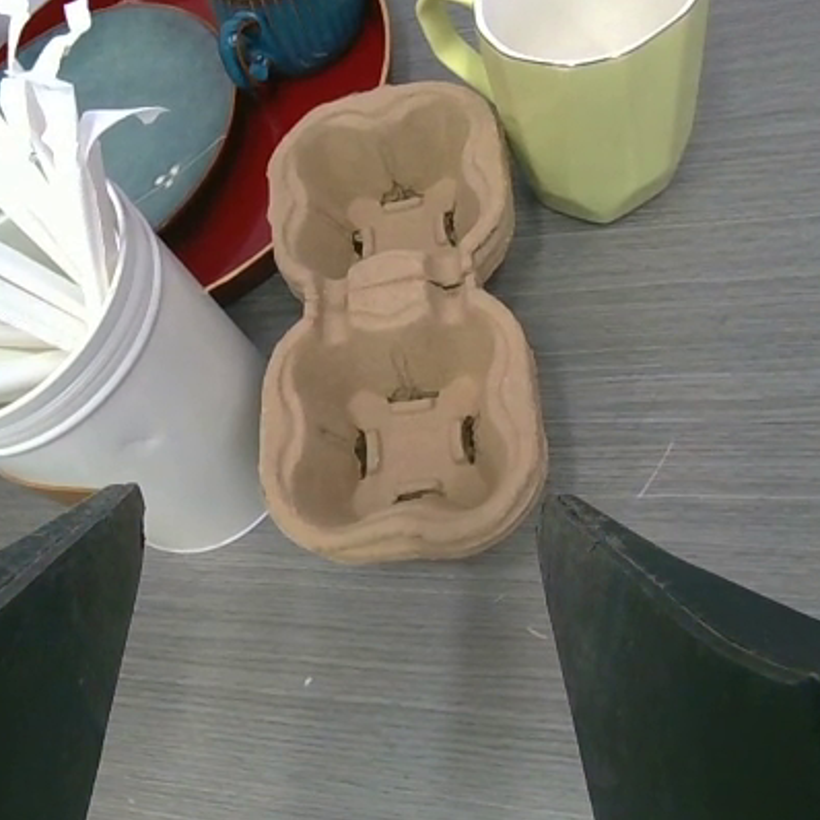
Depth-wise, along the approach, the yellow-green mug at <592, 9> lies in front of the fingers by 26 cm.
The approach-axis offset between the TCP and the brown pulp cup carrier at <400, 400> is 15 cm.
The TCP must translate sideways to align with the yellow-green mug at <592, 9>, by 10 cm right.
To bring the tool in line with the brown pulp cup carrier at <400, 400>, nudge it right.
